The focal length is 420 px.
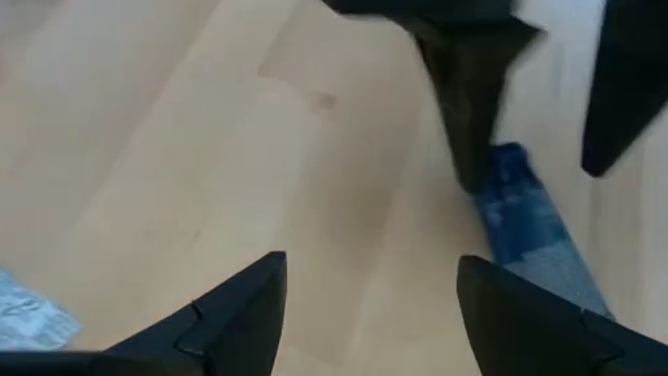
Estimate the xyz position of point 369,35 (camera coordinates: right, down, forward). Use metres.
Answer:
(0.022, -0.093, 0.261)

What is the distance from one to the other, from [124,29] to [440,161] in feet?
0.681

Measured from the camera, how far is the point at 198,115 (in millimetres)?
233

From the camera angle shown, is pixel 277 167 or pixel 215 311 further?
pixel 277 167

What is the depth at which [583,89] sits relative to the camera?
0.245m

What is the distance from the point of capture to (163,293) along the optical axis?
190 mm

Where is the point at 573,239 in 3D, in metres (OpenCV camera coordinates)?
(0.116, 0.025, 0.204)

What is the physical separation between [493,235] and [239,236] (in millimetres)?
122

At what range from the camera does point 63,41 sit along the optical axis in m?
0.257

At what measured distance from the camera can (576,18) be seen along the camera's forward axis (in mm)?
270

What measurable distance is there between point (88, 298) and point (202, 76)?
5.23 inches

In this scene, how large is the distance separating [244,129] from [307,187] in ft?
0.161

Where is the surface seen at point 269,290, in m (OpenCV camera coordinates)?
(-0.013, 0.021, 0.086)

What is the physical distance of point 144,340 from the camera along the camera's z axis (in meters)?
0.061

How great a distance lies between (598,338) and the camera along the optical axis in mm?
63

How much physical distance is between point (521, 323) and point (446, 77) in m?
0.116

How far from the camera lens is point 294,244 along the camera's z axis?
0.201 m

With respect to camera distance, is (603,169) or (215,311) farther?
(603,169)

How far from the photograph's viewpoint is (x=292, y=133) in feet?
0.750

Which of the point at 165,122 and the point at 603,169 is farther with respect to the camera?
the point at 165,122

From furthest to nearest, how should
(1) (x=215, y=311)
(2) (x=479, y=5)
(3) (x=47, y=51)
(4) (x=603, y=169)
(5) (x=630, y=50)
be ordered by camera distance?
(3) (x=47, y=51) > (4) (x=603, y=169) > (5) (x=630, y=50) > (2) (x=479, y=5) > (1) (x=215, y=311)

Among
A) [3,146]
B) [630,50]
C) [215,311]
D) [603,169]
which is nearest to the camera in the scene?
[215,311]

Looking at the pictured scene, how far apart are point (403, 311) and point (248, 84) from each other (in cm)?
15.1
